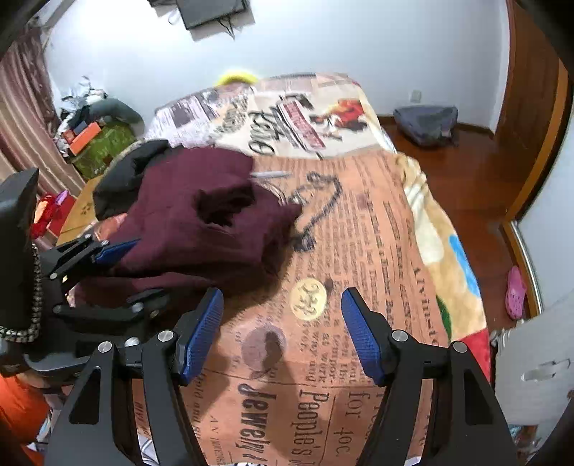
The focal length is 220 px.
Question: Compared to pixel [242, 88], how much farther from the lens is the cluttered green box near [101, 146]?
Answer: It's 497 millimetres farther away.

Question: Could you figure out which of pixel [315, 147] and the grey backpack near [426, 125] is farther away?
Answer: The grey backpack near [426, 125] sits farther back.

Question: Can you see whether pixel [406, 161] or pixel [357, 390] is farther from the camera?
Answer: Pixel [406, 161] is more distant.

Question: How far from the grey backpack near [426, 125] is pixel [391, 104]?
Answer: They're about 372 millimetres apart.

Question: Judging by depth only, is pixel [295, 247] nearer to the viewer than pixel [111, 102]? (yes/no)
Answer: yes

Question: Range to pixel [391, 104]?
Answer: 1231 millimetres or so.

